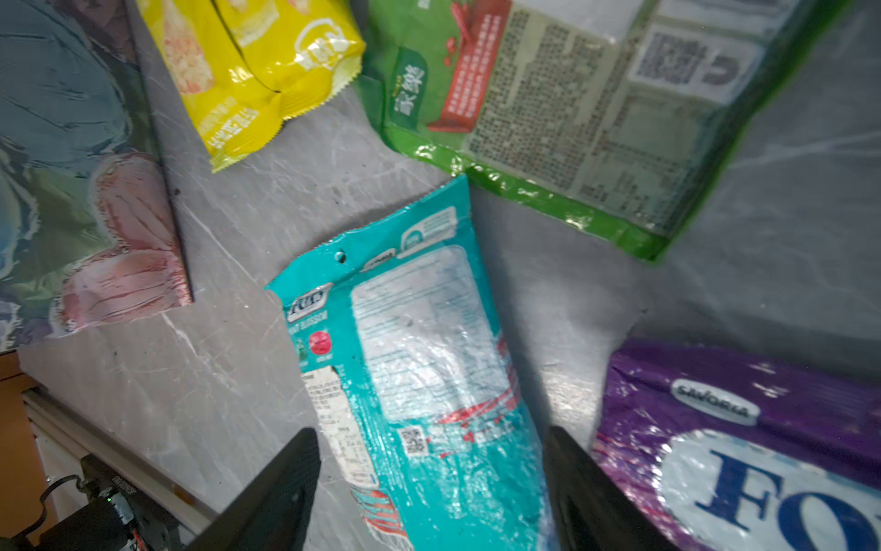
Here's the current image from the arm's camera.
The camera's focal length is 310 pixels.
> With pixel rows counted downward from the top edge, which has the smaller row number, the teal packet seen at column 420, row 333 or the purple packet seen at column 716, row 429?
the teal packet
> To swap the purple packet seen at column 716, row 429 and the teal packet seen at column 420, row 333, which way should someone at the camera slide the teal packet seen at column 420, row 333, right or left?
right
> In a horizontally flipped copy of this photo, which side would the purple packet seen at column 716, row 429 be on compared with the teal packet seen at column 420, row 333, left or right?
left
